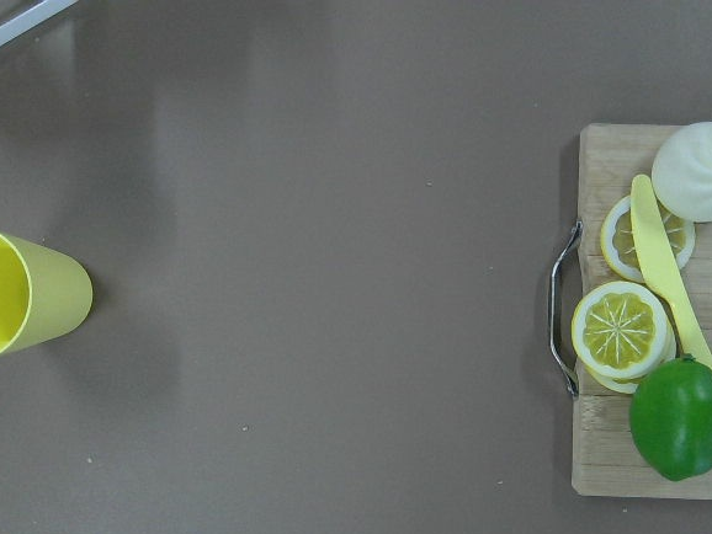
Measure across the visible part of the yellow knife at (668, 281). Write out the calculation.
True span ≈ 2.0 cm
Endpoints: (650, 288), (681, 277)
Span in pixels = √((681 − 650)² + (288 − 277)²) = 33 px
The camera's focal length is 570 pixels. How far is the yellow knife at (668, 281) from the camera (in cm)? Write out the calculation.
Depth = focal length × true span ÷ span in pixels = 570 × 2.0 ÷ 33 = 34.5 cm
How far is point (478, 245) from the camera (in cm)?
38.2
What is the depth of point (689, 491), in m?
0.364
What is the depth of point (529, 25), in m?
0.381
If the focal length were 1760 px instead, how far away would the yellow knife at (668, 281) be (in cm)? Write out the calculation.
Depth = focal length × true span ÷ span in pixels = 1760 × 2.0 ÷ 33 = 106.7 cm
